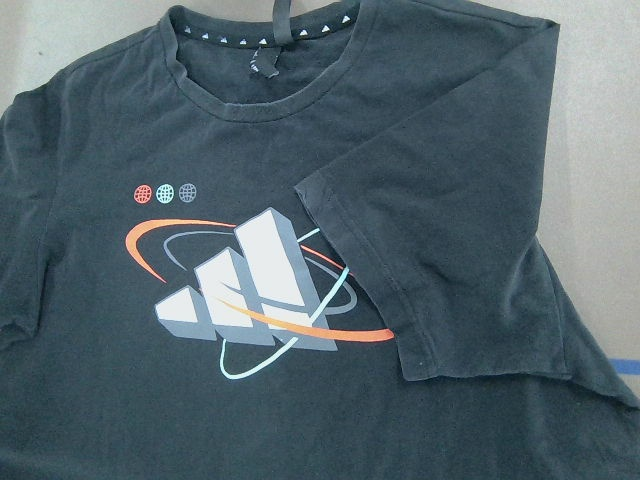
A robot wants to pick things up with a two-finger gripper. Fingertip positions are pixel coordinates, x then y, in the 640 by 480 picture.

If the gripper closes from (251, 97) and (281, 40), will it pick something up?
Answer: No

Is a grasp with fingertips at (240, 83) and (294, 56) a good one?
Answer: Yes

